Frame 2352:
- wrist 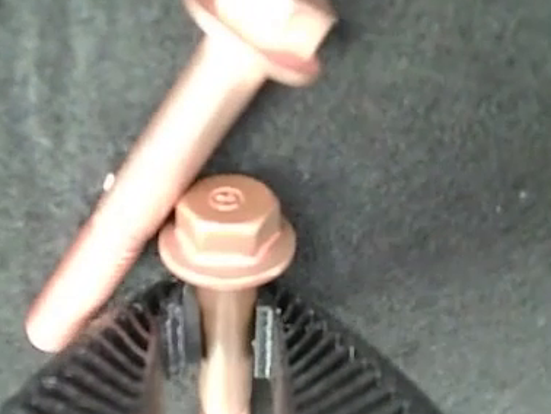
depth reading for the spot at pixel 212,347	12.3 centimeters.
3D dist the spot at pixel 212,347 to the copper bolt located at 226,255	2.5 centimeters.
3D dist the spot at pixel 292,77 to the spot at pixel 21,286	7.3 centimeters.
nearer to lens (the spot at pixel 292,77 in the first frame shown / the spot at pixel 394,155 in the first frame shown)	The spot at pixel 292,77 in the first frame shown.
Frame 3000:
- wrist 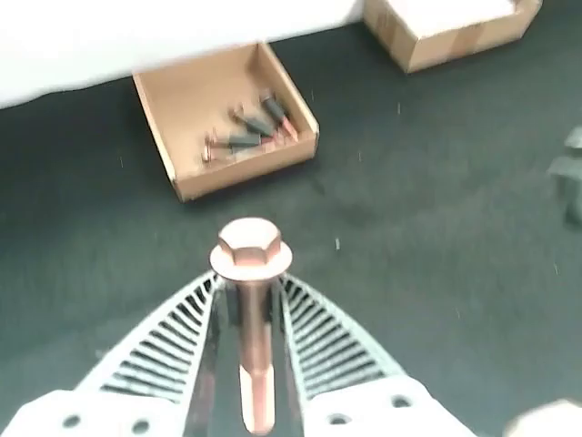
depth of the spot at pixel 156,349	9.0 centimeters.
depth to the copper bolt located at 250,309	12.1 centimeters.
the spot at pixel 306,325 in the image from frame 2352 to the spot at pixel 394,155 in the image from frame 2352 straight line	3.5 centimeters.
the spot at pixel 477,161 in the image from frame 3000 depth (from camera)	47.1 centimeters.
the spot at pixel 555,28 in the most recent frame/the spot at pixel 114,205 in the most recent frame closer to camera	The spot at pixel 114,205 in the most recent frame.
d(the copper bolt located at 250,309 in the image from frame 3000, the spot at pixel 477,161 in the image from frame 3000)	42.7 centimeters.
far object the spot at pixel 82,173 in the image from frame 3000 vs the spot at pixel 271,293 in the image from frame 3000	The spot at pixel 82,173 in the image from frame 3000.
